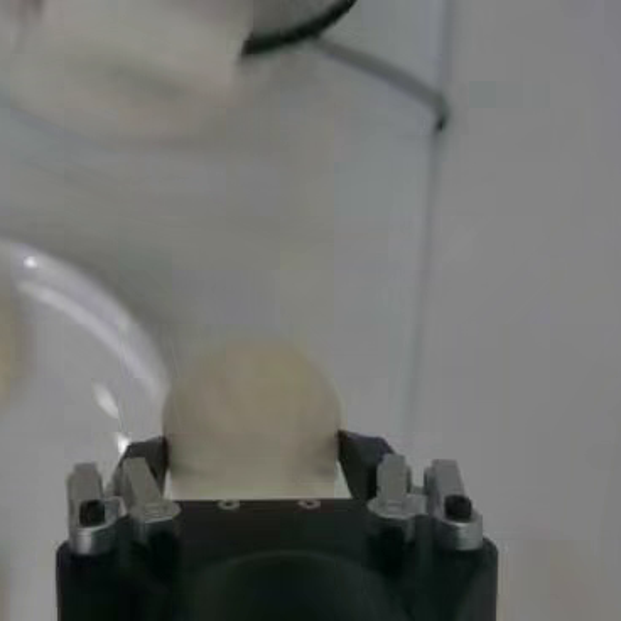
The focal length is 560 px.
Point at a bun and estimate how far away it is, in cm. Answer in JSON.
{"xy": [252, 410], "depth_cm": 21.9}
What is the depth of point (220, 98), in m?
0.411
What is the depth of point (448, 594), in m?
0.136
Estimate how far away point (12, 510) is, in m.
0.338
